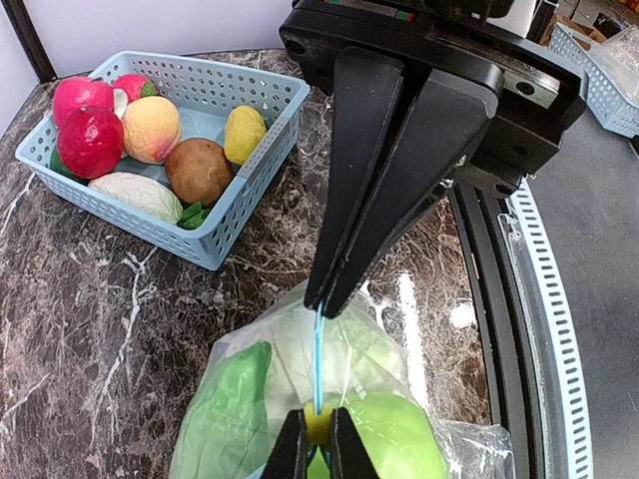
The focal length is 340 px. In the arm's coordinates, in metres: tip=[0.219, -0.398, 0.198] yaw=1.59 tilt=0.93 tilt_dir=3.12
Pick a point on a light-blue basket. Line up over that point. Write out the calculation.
Light-blue basket: pixel (205, 89)
Where the gripper would land: (319, 422)
Error right in the image ≈ -0.126 m
Error up in the image ≈ 0.354 m
Image right, in the arm's axes = (cos(yaw), sin(yaw)) = (cos(1.59), sin(1.59)) = (-0.019, 1.000)
Image up, in the arm's axes = (-sin(yaw), cos(yaw)) = (-1.000, -0.019)
Move = error right × image right + error up × image up = -0.126 × (-0.019, 1.000) + 0.354 × (-1.000, -0.019) = (-0.352, -0.133) m
New position = tip + move = (0.219, -0.398) + (-0.352, -0.133) = (-0.133, -0.531) m
Length of the move = √((-0.352)² + (-0.133)²) = 0.376 m
Already lined up (within 0.02 m)? 0.376 ≥ 0.02, so no
